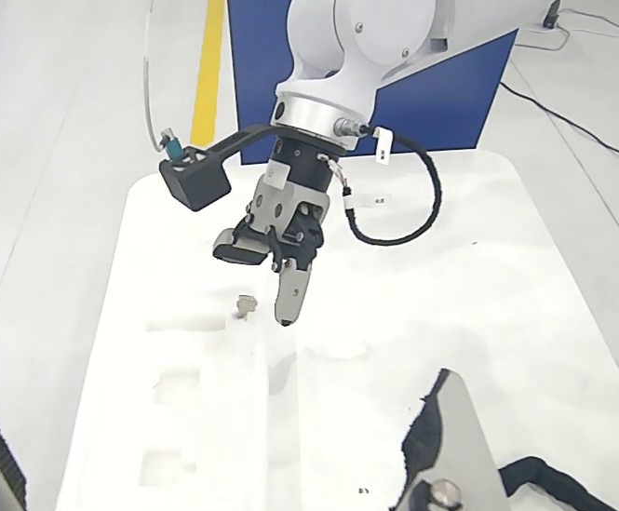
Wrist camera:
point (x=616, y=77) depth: 224.4 cm
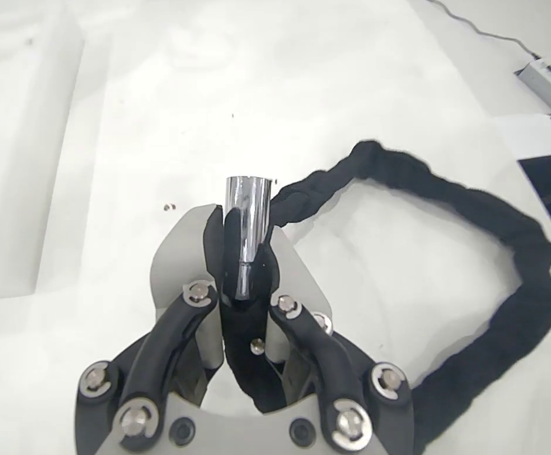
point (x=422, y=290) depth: 19.2 cm
